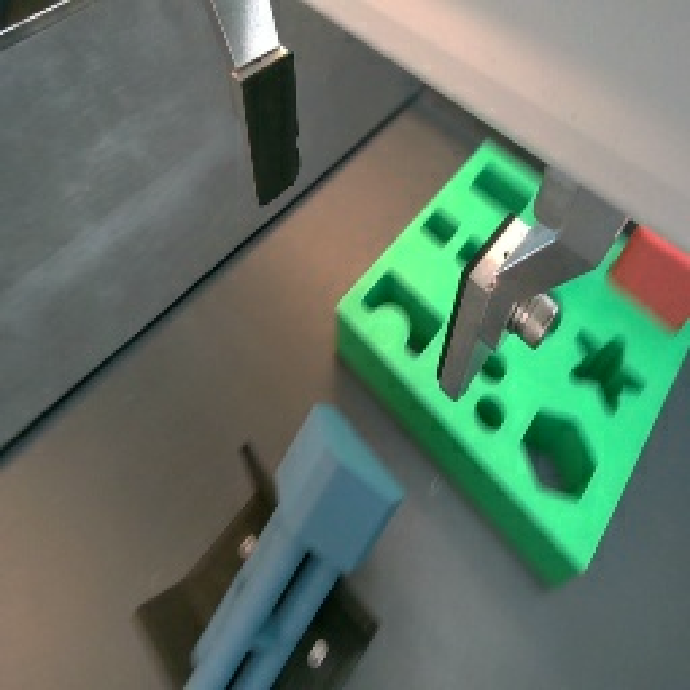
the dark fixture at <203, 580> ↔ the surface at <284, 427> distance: 10.9 cm
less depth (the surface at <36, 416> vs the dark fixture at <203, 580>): the dark fixture at <203, 580>
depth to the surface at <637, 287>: 35.3 cm
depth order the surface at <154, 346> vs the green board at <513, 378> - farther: the surface at <154, 346>
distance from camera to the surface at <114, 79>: 37.9 cm
